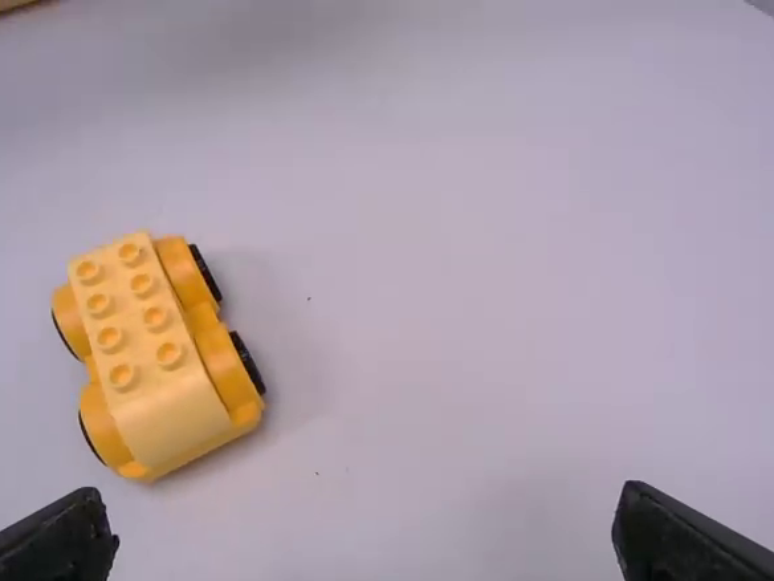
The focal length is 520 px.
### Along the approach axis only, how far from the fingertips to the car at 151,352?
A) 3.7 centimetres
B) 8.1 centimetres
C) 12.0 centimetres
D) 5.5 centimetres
B

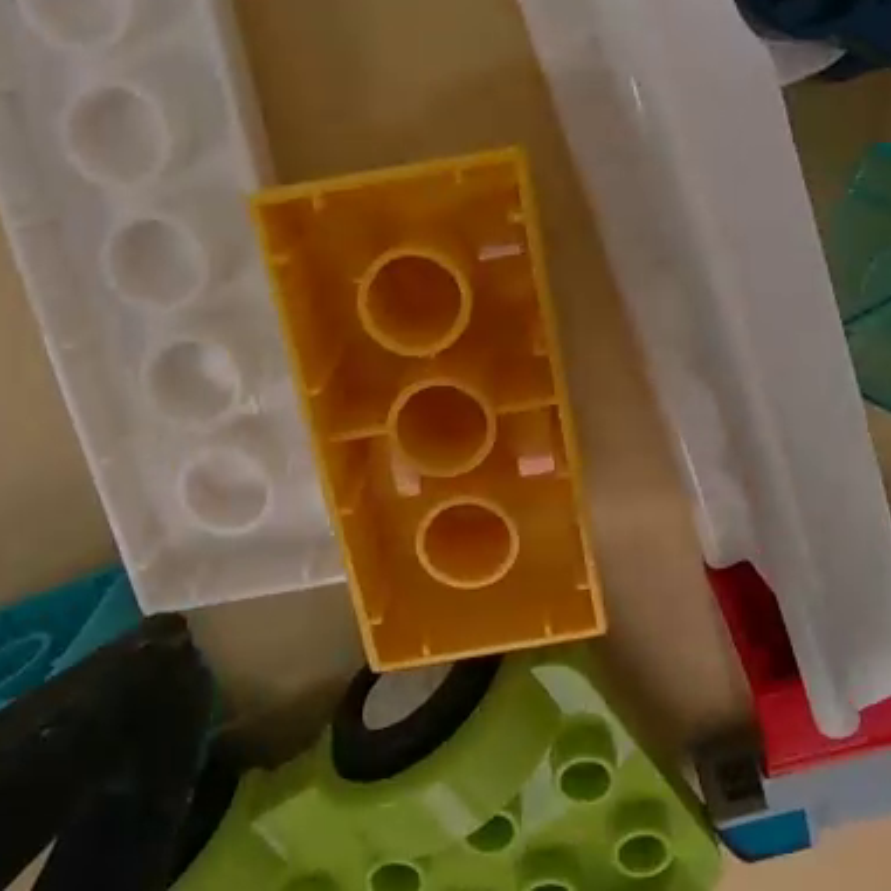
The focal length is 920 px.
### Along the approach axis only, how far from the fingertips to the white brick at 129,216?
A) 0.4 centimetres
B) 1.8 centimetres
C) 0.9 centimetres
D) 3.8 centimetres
D

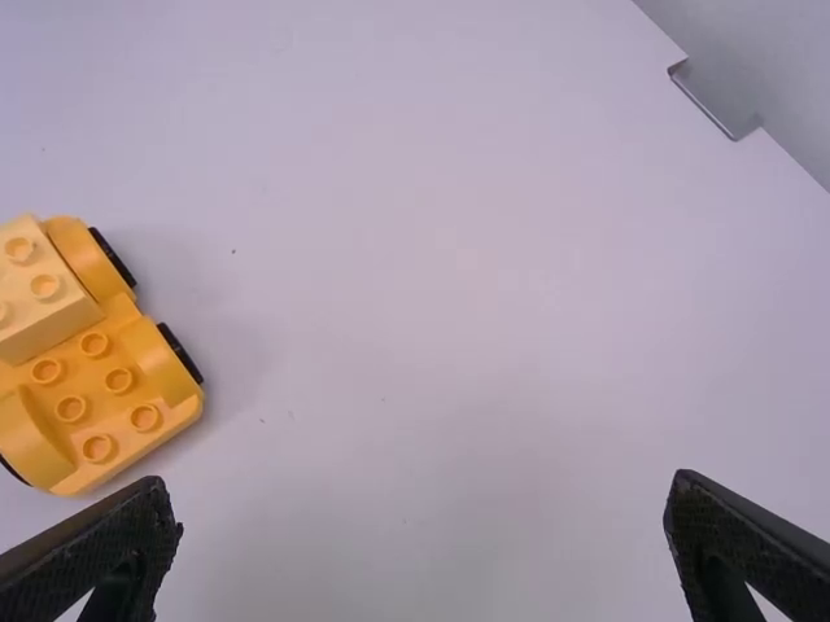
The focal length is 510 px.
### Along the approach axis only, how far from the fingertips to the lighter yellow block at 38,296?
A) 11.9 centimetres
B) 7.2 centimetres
B

